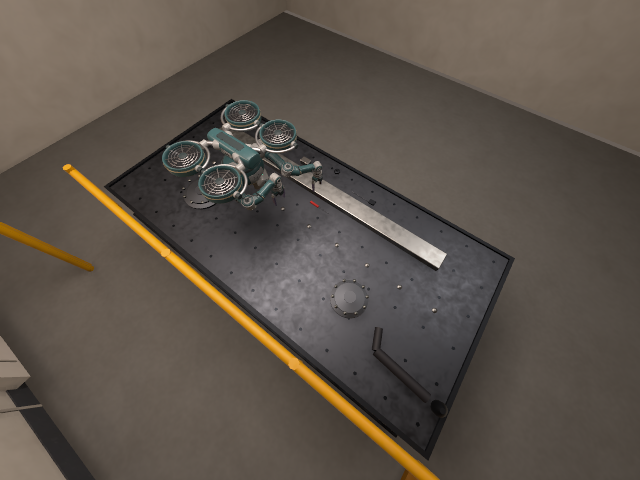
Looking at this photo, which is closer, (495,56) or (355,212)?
(355,212)

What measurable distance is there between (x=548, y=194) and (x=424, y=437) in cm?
359.3

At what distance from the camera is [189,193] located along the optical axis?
87.11 inches

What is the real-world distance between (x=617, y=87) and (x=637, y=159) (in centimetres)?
112.0

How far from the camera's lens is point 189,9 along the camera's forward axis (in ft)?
13.490

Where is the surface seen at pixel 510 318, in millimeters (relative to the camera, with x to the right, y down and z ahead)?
(2007, 827, 2661)

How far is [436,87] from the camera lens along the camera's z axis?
4.430 metres

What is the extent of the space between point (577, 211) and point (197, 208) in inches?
179.35

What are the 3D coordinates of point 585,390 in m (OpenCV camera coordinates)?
(2.495, 1.415, 2.374)

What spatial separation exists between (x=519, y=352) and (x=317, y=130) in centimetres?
372.1

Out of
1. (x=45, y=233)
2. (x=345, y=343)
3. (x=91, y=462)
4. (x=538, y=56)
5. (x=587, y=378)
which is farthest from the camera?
(x=538, y=56)

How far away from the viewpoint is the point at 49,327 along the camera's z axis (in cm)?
253.7

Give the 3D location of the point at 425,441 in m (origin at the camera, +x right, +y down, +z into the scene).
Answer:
(0.624, 1.193, 1.495)

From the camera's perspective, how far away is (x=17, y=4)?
278.6cm

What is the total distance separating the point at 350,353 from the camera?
170.2 cm

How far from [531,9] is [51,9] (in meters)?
6.092

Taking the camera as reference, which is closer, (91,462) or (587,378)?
(91,462)

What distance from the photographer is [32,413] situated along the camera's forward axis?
6.311 ft

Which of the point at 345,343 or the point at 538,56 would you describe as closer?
the point at 345,343

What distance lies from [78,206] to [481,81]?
6388 mm

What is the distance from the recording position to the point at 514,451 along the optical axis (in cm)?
215.9

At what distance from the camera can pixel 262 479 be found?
6.716 feet

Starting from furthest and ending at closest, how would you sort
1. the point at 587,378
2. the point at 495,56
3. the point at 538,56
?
1. the point at 495,56
2. the point at 538,56
3. the point at 587,378
